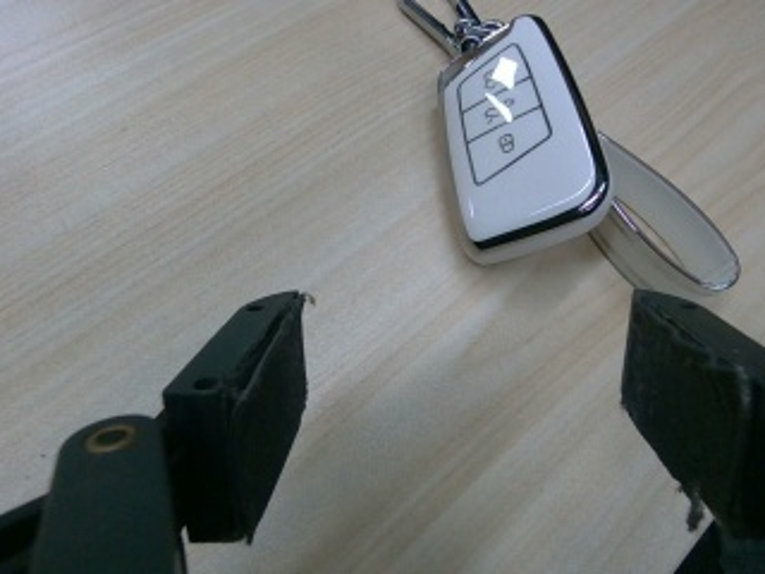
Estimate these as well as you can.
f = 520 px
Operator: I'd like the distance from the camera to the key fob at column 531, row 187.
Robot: 129 millimeters
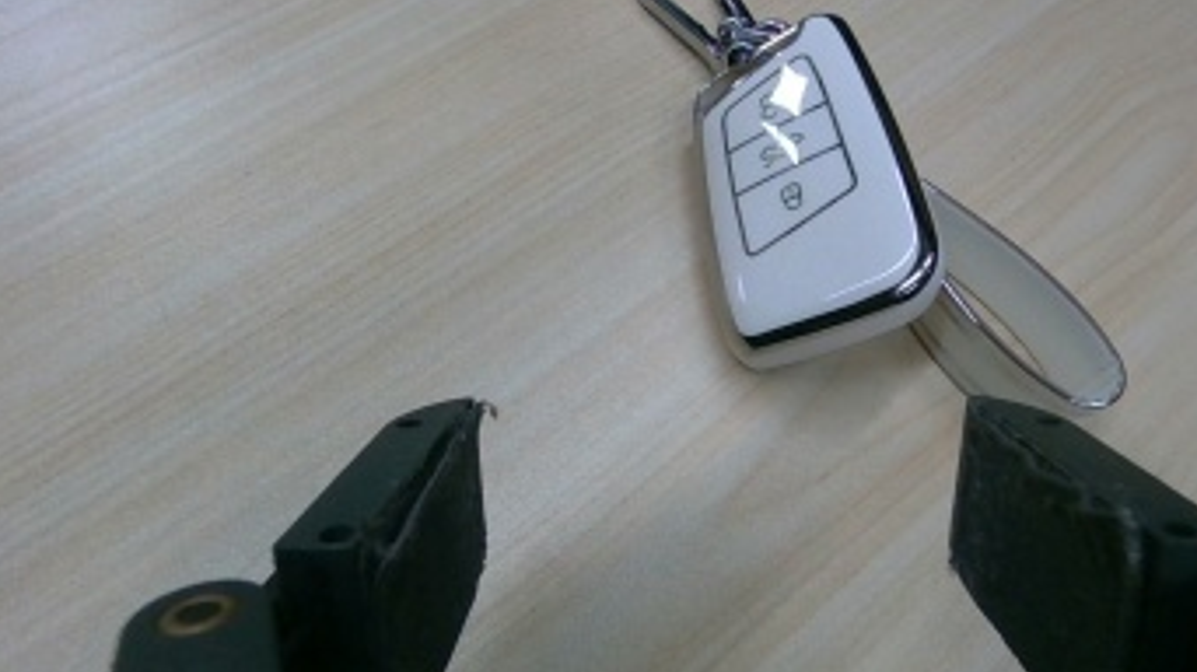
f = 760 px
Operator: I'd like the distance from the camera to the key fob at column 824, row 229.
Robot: 134 millimeters
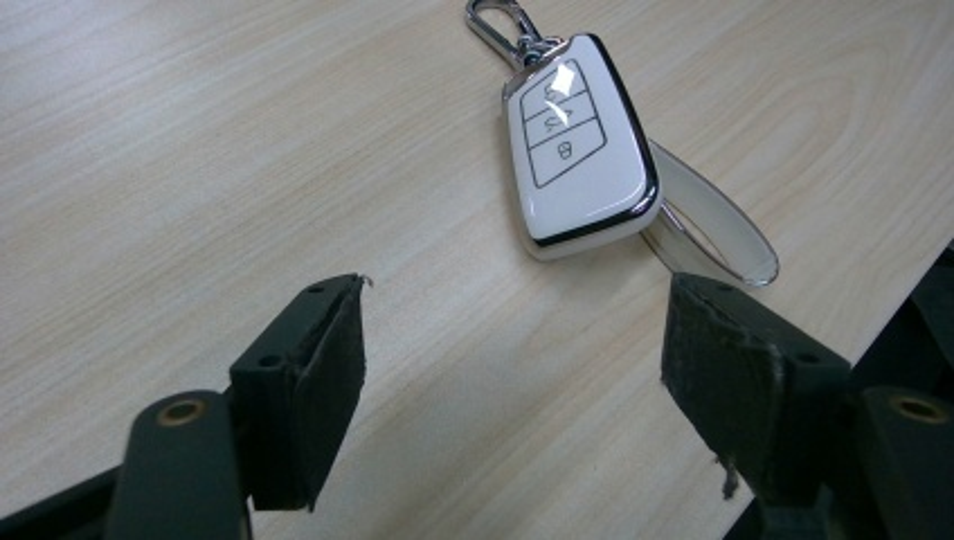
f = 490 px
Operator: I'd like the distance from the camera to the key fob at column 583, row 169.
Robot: 135 millimeters
